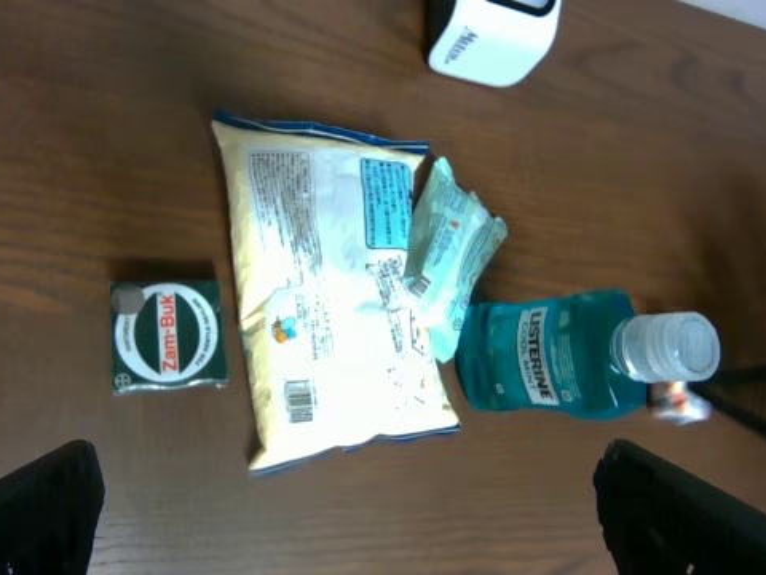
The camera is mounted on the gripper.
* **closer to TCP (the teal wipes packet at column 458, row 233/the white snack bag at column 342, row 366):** white snack bag
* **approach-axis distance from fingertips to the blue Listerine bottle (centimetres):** 17
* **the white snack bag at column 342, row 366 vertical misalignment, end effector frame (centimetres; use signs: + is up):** -10
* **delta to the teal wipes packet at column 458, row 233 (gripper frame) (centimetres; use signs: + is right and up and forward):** [8, -5, 27]
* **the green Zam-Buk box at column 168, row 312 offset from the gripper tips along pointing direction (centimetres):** 19
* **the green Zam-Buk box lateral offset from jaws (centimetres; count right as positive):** -10
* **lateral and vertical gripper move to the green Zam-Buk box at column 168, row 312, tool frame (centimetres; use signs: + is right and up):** [-10, -7]
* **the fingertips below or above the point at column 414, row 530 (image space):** above
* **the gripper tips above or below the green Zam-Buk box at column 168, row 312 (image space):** below
